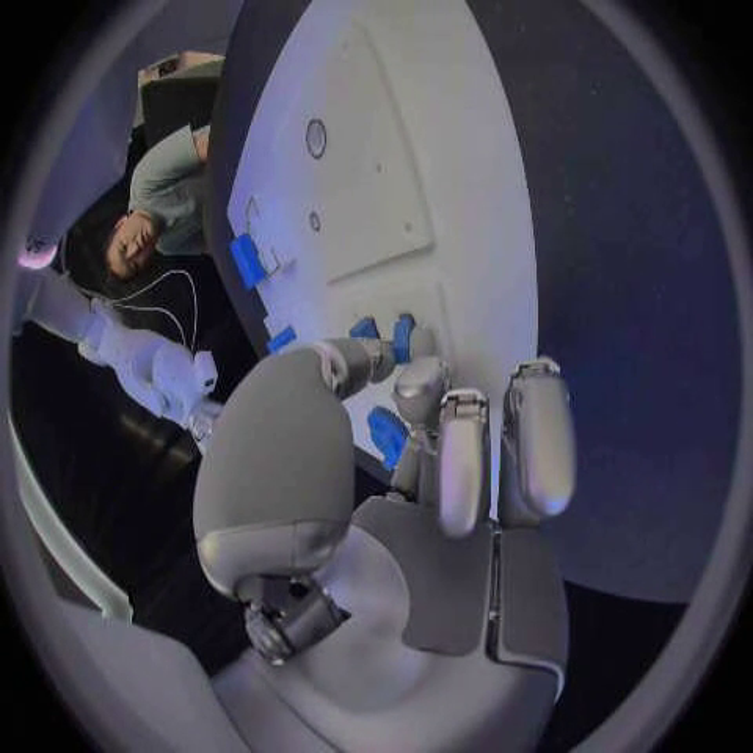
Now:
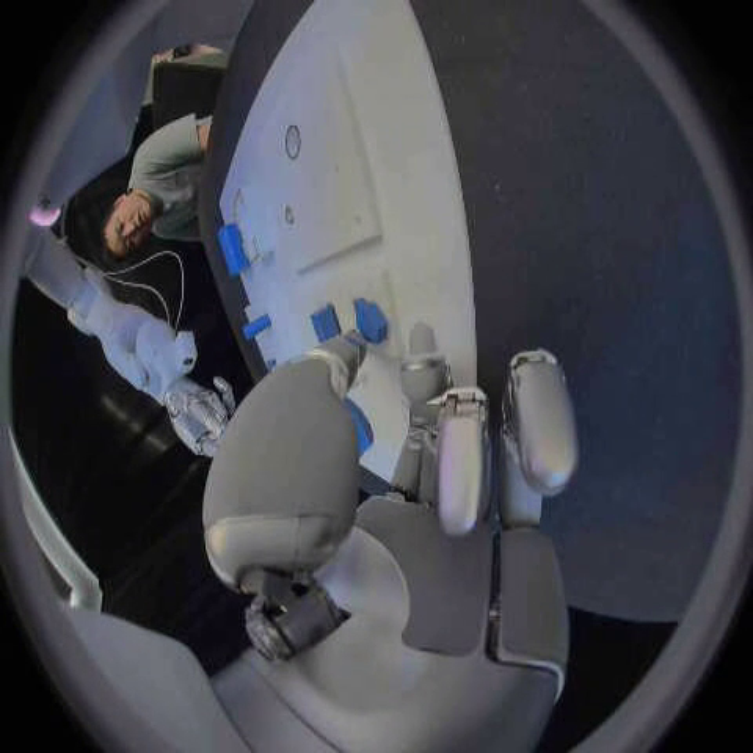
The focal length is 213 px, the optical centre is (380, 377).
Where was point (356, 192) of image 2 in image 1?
[405, 195]
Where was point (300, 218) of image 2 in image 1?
[328, 224]
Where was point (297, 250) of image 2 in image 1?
[326, 259]
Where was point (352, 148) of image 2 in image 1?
[397, 144]
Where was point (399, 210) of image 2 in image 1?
[456, 217]
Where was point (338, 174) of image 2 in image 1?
[379, 175]
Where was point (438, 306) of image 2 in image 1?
[499, 322]
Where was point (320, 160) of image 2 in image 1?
[355, 158]
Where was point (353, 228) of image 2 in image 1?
[401, 236]
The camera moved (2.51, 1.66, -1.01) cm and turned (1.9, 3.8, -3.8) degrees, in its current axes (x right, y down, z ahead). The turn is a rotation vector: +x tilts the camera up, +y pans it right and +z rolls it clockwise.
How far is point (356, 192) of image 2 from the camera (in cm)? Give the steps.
Match in image 1: (405, 195)
Lens distortion: too large to triangulate
Estimated depth ≈ 10.7 cm
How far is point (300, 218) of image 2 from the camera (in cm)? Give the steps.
Match in image 1: (328, 224)
Lens distortion: too large to triangulate
Estimated depth ≈ 14.5 cm
